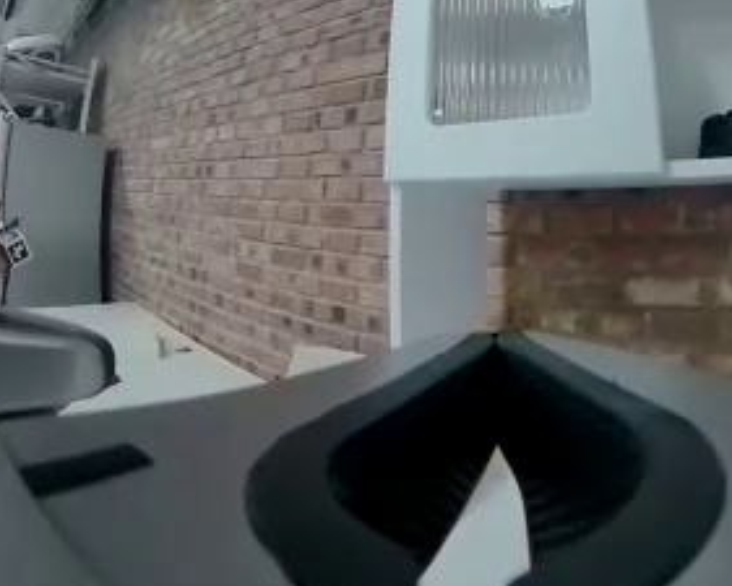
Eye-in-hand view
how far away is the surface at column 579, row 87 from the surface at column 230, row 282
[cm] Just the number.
119.2
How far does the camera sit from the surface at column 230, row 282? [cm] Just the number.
130.2
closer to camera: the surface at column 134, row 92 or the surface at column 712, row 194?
surface at column 712, row 194
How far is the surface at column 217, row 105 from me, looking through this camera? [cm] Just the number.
126.3
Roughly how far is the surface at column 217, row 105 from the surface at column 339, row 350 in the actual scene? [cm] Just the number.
89.1
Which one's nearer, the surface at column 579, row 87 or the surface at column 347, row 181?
surface at column 579, row 87
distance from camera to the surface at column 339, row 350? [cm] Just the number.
102.0
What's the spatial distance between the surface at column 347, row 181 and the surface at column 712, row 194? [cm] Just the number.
75.1
